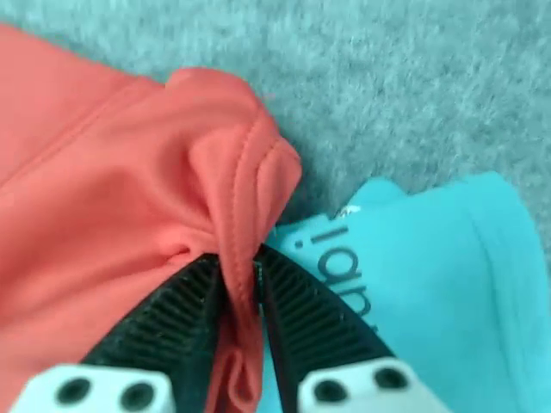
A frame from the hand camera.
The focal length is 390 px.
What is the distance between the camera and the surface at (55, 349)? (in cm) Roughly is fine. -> Roughly 13 cm
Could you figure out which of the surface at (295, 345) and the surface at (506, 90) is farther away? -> The surface at (506, 90)
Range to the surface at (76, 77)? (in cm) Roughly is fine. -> Roughly 13 cm
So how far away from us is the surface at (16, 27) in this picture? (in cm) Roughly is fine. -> Roughly 13 cm
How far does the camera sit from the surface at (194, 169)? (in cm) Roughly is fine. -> Roughly 12 cm
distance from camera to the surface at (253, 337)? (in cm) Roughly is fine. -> Roughly 12 cm
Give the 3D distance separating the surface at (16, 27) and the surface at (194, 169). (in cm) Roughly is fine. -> Roughly 8 cm
